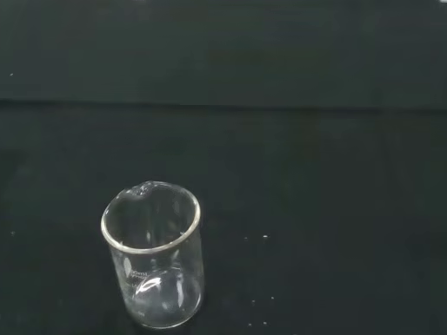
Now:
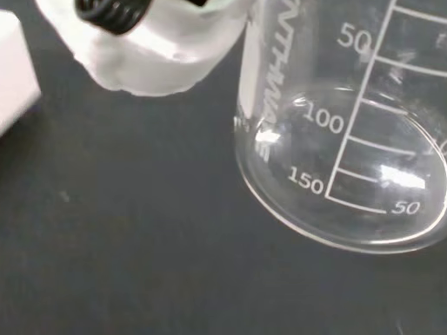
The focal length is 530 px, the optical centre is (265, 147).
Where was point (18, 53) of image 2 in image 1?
out of view
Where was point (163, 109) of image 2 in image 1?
[59, 169]
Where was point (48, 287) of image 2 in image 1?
[11, 277]
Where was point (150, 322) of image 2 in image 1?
[65, 283]
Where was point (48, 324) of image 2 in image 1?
[15, 293]
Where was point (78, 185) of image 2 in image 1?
[16, 223]
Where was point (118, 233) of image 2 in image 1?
[43, 245]
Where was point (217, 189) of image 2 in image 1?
[95, 211]
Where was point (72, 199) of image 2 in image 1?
[14, 231]
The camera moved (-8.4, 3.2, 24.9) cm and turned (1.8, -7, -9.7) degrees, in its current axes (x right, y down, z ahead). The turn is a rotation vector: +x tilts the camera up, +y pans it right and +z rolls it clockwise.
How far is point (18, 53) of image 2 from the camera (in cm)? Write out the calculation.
Same point in image 1: out of view, so can't triangulate
Estimated depth ~ 28.3 cm
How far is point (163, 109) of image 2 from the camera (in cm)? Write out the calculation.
Same point in image 1: (59, 169)
Lens distortion: small
Corrected for the turn = (59, 169) rotated by (-1.8, 7, 9.7) degrees = (128, 156)
Shift in y = 156 - 109 = 47 px
Pixels from centre = 156 - 147 = 9 px
Depth = (focal length * move down - pixels from centre * move ahead) / shift = (530 * 3.2 - 9 * 24.9) / 47 = (1696 - 224.1) / 47 = 1471.9 / 47 = 31.3 cm
